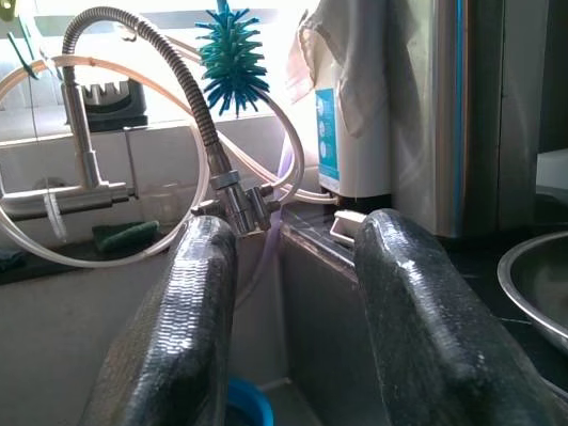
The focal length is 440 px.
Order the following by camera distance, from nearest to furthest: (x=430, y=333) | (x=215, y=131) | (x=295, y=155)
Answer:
(x=430, y=333) → (x=215, y=131) → (x=295, y=155)

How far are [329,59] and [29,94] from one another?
31.7 cm

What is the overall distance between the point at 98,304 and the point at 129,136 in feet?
0.635

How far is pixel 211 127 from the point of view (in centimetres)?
34.3

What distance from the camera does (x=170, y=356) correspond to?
0.185 ft

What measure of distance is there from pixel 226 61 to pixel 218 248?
30.4 cm

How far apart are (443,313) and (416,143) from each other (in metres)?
0.350

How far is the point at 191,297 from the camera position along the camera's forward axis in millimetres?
66

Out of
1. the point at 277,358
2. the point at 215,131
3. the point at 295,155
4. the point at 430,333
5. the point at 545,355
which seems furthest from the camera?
the point at 277,358

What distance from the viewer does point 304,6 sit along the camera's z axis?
0.492 meters

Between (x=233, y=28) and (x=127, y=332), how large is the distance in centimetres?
34.6

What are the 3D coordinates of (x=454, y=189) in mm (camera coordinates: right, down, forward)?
(148, -21, 380)

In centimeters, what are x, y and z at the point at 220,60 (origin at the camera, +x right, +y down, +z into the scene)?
(-5.3, -12.7, 35.5)

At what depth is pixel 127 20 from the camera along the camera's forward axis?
36.7 centimetres

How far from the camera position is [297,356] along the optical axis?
531mm

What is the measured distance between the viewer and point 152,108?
499mm

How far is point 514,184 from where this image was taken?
1.255 ft

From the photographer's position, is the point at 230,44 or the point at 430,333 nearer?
the point at 430,333

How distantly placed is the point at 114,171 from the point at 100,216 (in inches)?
2.18

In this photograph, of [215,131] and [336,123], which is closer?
[215,131]

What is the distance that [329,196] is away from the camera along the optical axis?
0.519 metres

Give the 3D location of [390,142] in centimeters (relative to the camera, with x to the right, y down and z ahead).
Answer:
(10.7, -7.2, 43.9)

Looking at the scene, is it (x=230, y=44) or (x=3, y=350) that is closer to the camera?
(x=230, y=44)
